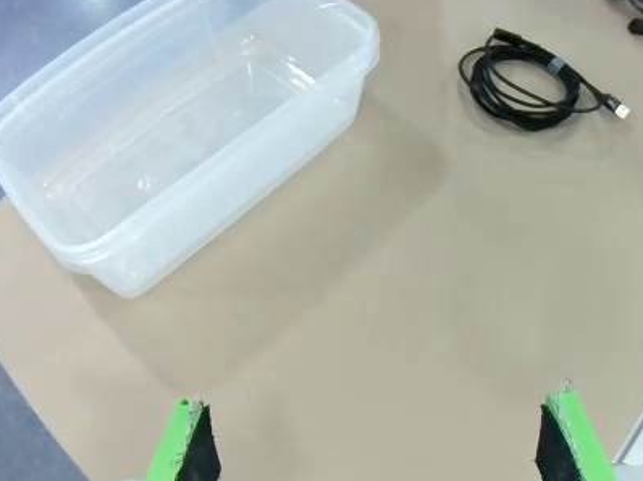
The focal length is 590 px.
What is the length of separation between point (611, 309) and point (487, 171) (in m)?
0.176

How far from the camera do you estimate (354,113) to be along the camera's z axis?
1.913 feet

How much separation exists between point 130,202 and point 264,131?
17.4 cm

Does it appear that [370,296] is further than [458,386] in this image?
Yes

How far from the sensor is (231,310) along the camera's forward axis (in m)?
0.485

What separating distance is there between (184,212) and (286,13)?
0.826 feet

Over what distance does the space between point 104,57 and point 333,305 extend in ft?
1.040

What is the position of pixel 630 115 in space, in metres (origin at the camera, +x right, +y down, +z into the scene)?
(0.343, -0.144, 0.583)

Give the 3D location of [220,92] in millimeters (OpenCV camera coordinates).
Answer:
(-107, -154, 595)

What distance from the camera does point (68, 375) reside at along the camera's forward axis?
1.506 ft

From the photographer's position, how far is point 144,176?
0.546 meters

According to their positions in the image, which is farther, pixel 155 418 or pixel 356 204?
pixel 356 204

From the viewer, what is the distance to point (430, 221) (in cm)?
52.1

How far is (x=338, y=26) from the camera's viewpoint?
20.46 inches

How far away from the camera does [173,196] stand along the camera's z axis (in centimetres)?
41.0

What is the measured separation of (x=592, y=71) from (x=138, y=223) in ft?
1.724

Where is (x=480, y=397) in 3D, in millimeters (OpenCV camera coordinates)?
(125, 125, 441)

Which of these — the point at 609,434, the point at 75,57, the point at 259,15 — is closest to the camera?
the point at 609,434

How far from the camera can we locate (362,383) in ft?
1.477

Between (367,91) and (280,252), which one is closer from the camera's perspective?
(280,252)

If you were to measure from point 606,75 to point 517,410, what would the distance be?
0.419m

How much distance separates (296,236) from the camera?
51.7 cm

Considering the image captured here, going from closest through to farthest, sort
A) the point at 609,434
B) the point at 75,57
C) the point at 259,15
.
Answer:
the point at 609,434, the point at 75,57, the point at 259,15
